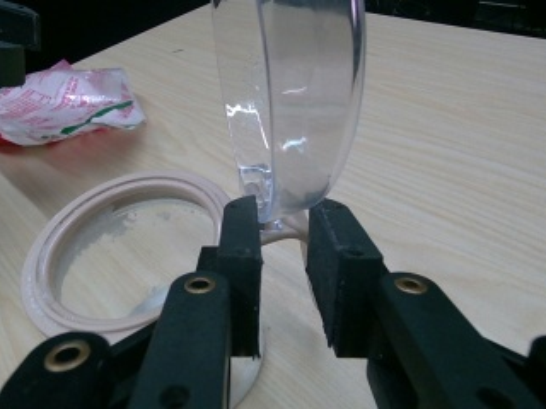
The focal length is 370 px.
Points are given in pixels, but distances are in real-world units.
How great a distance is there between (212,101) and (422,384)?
0.36m

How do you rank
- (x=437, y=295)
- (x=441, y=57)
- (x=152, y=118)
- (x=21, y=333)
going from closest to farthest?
(x=437, y=295)
(x=21, y=333)
(x=152, y=118)
(x=441, y=57)

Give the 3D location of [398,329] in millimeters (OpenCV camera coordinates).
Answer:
(21, 21, 63)

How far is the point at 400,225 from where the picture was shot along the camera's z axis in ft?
0.80

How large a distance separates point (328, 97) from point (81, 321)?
0.10m

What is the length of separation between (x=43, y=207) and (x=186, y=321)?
0.925 feet

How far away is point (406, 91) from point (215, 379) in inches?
14.28

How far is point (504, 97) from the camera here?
0.34 meters

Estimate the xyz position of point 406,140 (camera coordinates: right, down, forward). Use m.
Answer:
(0.108, -0.052, 0.306)

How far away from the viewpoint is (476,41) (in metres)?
0.42

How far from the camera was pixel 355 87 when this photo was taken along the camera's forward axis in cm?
7.4

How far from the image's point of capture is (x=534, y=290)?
0.675ft

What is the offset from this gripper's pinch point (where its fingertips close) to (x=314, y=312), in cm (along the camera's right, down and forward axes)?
(2.1, 5.1, 9.2)

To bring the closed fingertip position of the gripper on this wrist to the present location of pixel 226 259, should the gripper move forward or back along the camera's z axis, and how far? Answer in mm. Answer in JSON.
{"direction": "back", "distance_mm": 38}

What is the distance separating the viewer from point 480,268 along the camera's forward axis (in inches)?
8.58

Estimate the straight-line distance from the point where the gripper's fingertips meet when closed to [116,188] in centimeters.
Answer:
8.0

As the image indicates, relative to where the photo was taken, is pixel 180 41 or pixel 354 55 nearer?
pixel 354 55

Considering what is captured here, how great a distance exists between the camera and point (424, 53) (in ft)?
1.35

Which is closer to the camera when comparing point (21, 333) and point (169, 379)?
point (169, 379)

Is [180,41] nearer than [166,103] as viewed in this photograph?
No

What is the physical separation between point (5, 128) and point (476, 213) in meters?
0.39

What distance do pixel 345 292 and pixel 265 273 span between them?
0.15 meters

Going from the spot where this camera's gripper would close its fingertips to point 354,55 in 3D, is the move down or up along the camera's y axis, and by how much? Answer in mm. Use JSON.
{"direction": "up", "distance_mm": 37}

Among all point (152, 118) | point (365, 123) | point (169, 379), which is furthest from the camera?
point (152, 118)

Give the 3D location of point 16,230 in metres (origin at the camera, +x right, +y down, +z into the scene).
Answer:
(-0.196, 0.020, 0.269)

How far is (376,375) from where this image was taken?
0.238 ft

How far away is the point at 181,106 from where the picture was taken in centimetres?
37.6
